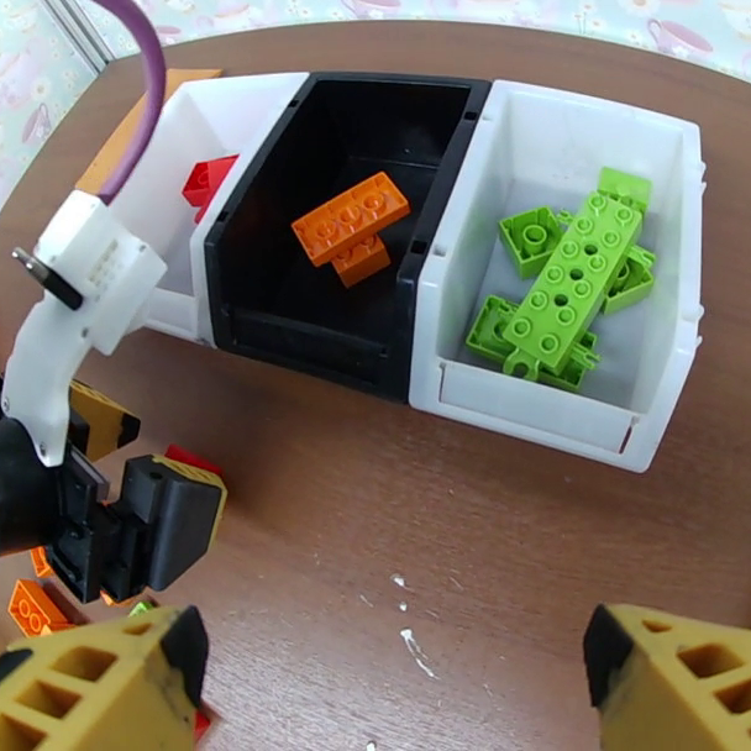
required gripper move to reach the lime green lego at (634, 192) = right: 5.0 inches, up: 2.4 inches and forward: 8.9 inches
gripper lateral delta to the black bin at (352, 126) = left: 1.6 inches
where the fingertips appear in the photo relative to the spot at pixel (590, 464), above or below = below
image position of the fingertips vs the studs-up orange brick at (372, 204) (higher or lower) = lower
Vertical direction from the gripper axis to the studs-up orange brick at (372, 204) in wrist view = up
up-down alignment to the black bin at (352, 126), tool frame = up: 3.6 inches
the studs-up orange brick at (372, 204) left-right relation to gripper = left
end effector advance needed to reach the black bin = 11.8 inches
